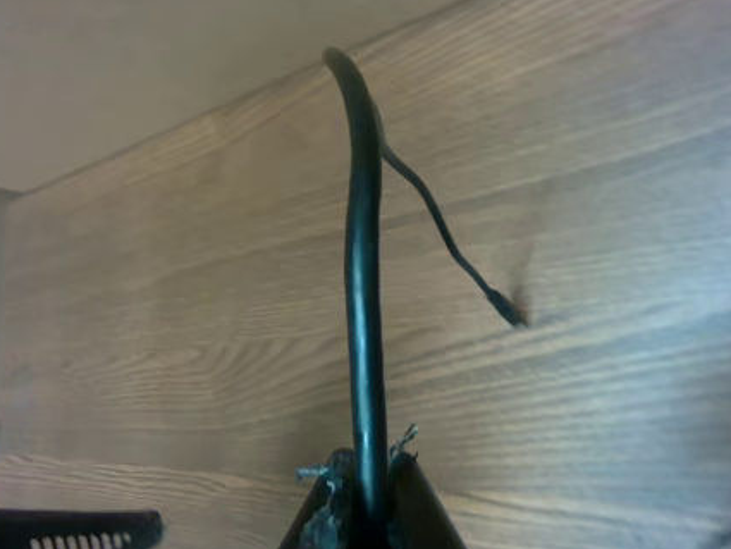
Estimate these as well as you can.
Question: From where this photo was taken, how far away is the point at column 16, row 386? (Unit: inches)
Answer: 31.5 inches.

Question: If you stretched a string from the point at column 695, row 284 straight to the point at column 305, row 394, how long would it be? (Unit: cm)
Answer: 31.6 centimetres.

